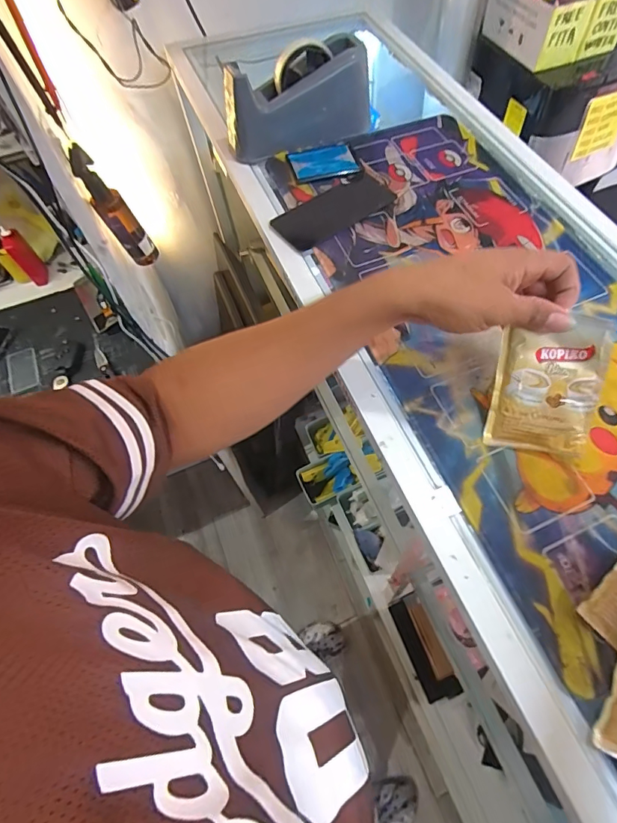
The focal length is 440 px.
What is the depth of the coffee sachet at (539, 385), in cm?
38.0
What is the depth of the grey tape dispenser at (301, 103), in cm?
58.5
